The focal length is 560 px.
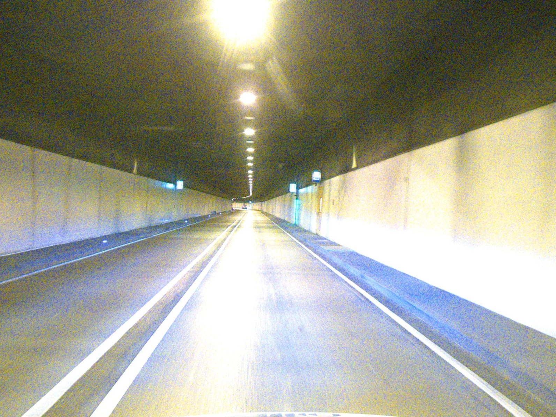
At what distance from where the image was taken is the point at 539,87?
23.3 ft

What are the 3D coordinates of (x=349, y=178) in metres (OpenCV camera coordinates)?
(2.63, -1.07, 20.78)

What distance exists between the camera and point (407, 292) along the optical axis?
945 centimetres

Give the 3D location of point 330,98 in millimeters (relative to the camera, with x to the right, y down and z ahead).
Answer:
(1731, -3445, 18509)

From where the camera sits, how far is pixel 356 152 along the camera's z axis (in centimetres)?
1957

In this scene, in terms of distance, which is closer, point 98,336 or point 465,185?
point 98,336

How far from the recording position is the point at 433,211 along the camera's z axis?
1103cm

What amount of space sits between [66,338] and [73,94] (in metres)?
13.3

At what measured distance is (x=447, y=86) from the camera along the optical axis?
413 inches

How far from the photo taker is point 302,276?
12431 mm

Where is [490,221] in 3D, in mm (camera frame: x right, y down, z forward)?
(3165, 180, 8410)

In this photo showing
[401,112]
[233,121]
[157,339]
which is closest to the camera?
[157,339]

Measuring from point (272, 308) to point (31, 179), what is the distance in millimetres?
9489

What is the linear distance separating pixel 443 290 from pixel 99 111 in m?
15.9

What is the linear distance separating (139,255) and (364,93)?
27.8 ft

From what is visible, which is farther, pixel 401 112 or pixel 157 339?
pixel 401 112

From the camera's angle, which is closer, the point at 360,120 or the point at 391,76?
the point at 391,76

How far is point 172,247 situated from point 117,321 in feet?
42.5

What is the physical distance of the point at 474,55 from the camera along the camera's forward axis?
9.31 meters

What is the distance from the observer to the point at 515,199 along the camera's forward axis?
7.67 metres

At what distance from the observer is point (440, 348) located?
6255 mm

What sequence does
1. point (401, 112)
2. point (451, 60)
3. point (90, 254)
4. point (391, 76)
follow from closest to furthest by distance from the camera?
point (451, 60)
point (401, 112)
point (391, 76)
point (90, 254)

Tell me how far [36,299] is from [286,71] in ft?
28.1
